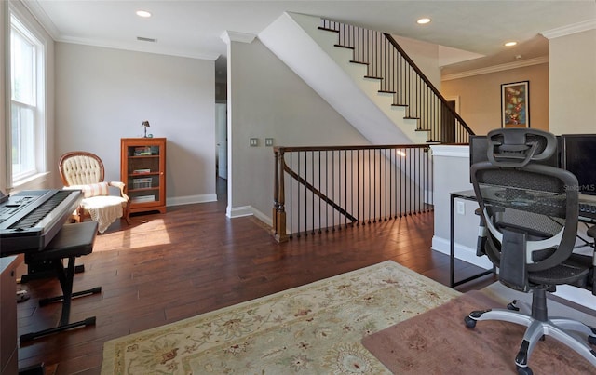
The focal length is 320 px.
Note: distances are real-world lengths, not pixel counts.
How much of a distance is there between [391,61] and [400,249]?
13.0ft

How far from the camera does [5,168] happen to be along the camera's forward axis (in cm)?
289

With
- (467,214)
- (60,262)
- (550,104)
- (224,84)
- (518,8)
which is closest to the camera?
(60,262)

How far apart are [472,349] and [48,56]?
5.65 metres

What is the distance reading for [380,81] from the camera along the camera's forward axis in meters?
4.67

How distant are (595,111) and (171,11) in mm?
5526

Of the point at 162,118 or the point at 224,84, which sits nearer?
the point at 162,118

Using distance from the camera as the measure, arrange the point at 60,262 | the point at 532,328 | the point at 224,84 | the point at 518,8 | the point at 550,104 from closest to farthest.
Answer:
the point at 532,328 → the point at 60,262 → the point at 518,8 → the point at 550,104 → the point at 224,84

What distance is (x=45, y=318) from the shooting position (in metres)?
2.07

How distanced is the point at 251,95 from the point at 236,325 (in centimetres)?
369

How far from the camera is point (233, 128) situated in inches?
187

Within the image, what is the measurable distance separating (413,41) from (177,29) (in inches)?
174

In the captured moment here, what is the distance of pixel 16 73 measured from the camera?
11.6ft

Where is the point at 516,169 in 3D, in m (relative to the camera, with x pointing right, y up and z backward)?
(1.08, 0.09, -1.59)

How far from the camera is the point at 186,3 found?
3467 mm

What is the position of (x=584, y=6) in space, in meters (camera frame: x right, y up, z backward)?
(3.33, 2.10, -3.76)

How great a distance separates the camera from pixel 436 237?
331cm

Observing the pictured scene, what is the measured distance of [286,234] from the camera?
12.1 feet

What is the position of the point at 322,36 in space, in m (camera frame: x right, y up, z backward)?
(0.31, 1.91, -4.08)

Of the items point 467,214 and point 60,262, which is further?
point 467,214

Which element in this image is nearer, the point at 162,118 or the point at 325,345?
the point at 325,345

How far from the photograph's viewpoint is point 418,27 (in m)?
4.42

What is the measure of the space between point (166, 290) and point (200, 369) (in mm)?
1022
